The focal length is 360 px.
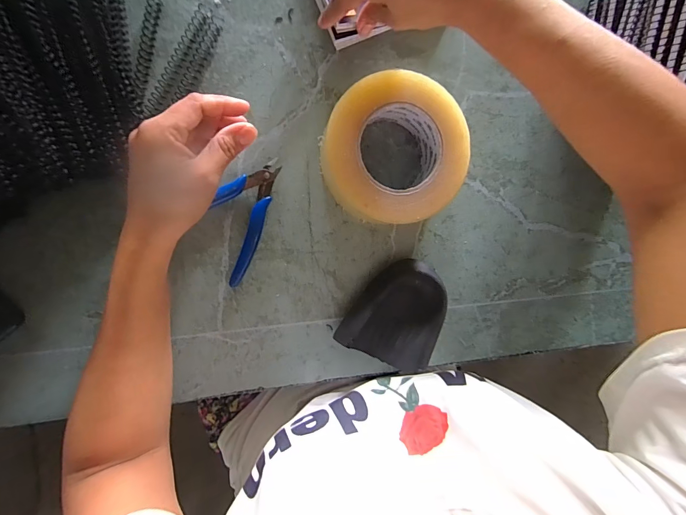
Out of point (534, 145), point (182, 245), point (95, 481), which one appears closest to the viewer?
point (95, 481)

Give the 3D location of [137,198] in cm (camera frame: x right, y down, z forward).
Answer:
(-14.3, -4.1, 25.3)

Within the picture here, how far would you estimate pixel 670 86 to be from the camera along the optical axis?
8.46 inches

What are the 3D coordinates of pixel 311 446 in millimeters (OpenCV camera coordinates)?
(-23, 140, 268)

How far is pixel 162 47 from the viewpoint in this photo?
1.070 ft

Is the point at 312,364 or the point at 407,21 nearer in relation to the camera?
the point at 407,21

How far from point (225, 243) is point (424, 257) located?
205 millimetres

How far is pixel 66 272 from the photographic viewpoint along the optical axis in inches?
13.09

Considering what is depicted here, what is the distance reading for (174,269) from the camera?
34.5 centimetres

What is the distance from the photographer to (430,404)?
278 millimetres

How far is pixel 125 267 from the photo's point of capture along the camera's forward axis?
25.7cm

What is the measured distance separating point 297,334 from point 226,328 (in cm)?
7.0

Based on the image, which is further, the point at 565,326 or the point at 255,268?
the point at 565,326

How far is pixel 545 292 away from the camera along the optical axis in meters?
0.413

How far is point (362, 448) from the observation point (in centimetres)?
27.2

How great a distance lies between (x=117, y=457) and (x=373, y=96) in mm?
356

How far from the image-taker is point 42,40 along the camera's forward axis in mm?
287

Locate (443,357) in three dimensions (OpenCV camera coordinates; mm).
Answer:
(112, 111, 404)

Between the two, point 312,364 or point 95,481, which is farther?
point 312,364

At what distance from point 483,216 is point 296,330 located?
232mm

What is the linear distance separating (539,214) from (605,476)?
27.6 cm

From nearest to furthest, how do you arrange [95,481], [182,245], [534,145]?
[95,481] < [182,245] < [534,145]

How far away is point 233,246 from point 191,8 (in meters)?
0.218
